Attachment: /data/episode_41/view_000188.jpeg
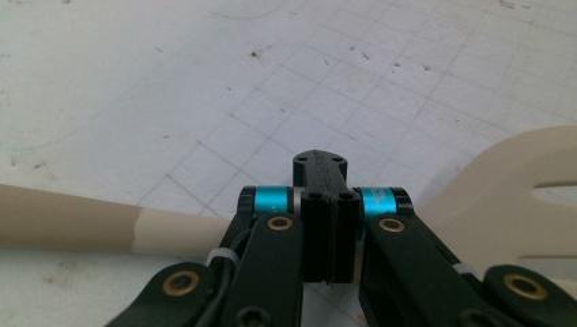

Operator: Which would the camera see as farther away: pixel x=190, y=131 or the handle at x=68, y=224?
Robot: Pixel x=190, y=131
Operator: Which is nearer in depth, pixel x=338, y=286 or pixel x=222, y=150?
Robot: Pixel x=338, y=286
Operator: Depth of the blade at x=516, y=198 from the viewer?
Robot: About 9.2 cm
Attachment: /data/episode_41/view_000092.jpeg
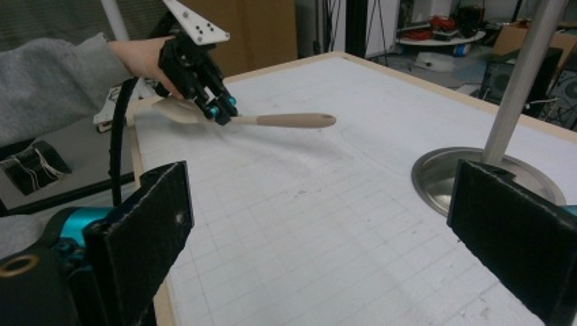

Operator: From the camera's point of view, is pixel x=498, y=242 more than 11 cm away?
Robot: No
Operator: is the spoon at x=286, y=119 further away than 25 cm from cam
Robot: Yes
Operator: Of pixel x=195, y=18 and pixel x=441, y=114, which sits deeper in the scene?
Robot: Pixel x=441, y=114
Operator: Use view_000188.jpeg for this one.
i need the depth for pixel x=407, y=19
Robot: About 16.6 cm
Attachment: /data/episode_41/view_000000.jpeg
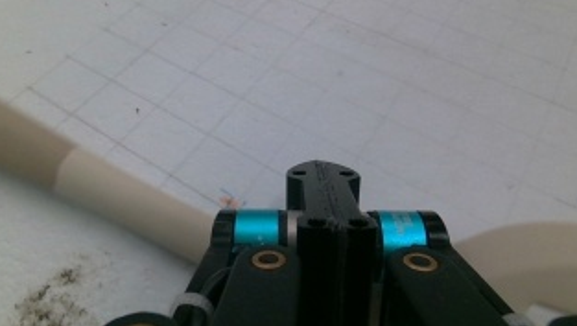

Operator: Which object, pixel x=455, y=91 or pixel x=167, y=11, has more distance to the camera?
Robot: Pixel x=167, y=11
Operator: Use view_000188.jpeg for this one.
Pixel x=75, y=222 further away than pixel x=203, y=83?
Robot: No
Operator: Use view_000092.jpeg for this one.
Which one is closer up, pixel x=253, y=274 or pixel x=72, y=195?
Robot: Pixel x=253, y=274
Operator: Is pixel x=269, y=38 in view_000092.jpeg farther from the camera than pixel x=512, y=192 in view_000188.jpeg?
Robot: Yes
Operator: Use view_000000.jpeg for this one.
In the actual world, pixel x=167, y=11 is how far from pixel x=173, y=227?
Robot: About 10.6 cm
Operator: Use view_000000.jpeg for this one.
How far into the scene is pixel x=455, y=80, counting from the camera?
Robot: About 14.8 cm
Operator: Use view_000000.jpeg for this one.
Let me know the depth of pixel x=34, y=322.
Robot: About 9.6 cm
